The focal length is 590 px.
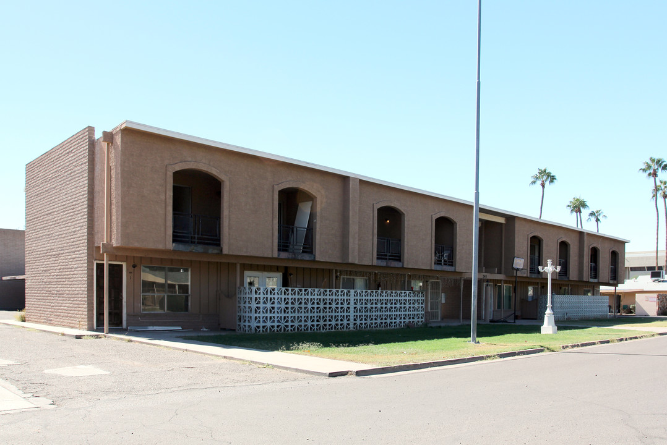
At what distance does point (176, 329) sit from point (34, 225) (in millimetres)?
8185

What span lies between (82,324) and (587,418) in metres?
16.4

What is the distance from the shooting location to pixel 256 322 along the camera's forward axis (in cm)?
2009

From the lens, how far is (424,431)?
676 centimetres

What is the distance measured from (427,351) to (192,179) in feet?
38.0

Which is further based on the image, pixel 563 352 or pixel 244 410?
pixel 563 352

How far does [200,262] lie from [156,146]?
4.89 m

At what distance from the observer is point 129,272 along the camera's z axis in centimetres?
1955

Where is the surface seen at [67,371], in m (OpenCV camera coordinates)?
(-4.97, 2.79, 10.95)

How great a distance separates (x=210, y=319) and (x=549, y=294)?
12.8m

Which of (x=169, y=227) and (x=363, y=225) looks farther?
(x=363, y=225)

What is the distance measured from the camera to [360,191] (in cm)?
2495

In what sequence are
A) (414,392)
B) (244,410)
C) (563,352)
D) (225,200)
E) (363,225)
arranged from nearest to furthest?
(244,410), (414,392), (563,352), (225,200), (363,225)

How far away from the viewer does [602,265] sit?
145 feet

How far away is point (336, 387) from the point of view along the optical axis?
9836 millimetres

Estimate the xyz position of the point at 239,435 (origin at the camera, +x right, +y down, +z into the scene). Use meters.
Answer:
(-1.03, 2.34, 6.45)

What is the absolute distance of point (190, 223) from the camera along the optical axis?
66.1 ft

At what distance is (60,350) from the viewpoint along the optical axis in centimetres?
1421

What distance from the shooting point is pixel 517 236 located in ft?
114

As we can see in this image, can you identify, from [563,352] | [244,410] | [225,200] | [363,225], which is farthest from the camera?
[363,225]

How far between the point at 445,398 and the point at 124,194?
40.1 ft

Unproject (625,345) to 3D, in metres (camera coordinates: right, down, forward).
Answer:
(9.70, 4.10, 19.48)

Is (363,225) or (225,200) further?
(363,225)
